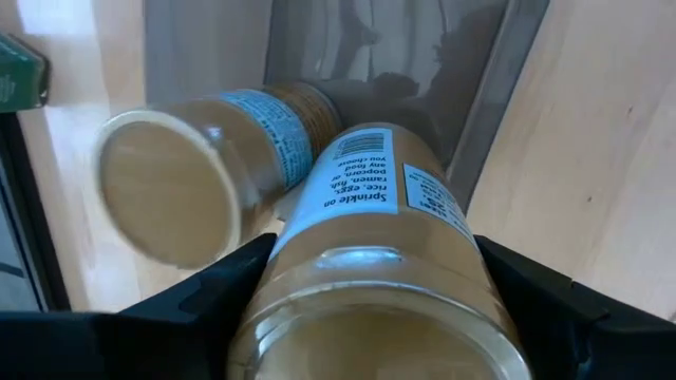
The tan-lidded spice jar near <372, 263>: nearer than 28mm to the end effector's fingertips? No
